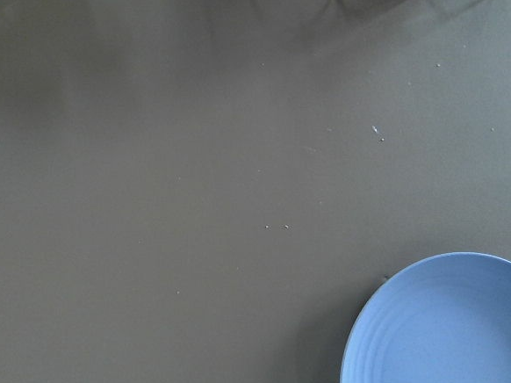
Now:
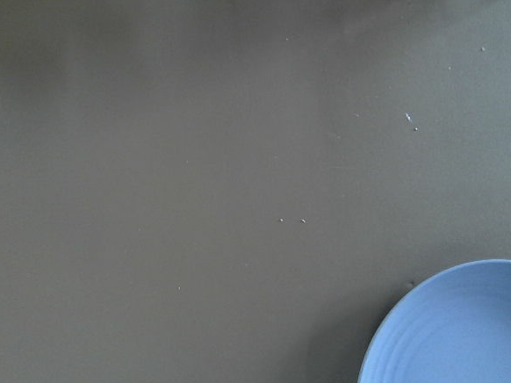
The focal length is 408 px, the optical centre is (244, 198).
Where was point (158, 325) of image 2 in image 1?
[160, 328]
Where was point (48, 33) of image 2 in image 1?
[47, 69]
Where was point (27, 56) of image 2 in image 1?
[29, 90]
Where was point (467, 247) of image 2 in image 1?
[433, 242]
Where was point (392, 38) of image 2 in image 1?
[357, 59]
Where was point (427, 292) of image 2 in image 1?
[399, 284]
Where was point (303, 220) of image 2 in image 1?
[286, 226]
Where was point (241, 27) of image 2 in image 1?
[222, 56]
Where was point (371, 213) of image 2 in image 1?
[347, 216]
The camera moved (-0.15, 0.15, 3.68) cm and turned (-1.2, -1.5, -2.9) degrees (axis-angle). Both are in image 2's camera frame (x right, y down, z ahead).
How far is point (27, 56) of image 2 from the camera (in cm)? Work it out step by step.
In image 1: (29, 90)
Lens distortion: small
Corrected for the turn = (29, 90) rotated by (1.2, 1.5, 2.9) degrees = (47, 72)
Disparity in x = 47 - 27 = 20 px
Pixels from centre = 47 - 244 = -197 px
Depth = (focal length * move right - pixels from centre * move ahead) / disparity = (408 * (-0.15) - (-197) * 3.68) / 20 = (-61.2 - (-724.96)) / 20 = 663.76 / 20 = 33.2 cm
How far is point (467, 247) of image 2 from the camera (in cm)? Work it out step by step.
In image 1: (433, 242)
Lens distortion: small
Corrected for the turn = (433, 242) rotated by (1.2, 1.5, 2.9) degrees = (443, 244)
Disparity in x = 443 - 467 = -24 px
Pixels from centre = 443 - 244 = 199 px
Depth = (focal length * move right - pixels from centre * move ahead) / disparity = (408 * (-0.15) - 199 * 3.68) / (-24) = (-61.2 - 732.32) / (-24) = -793.52 / (-24) = 33.1 cm
